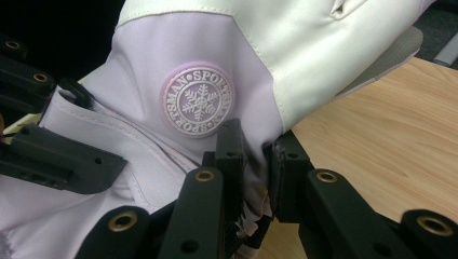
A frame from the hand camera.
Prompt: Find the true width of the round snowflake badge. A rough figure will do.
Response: 27 millimetres

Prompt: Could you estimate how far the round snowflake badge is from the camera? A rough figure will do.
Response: 89 millimetres

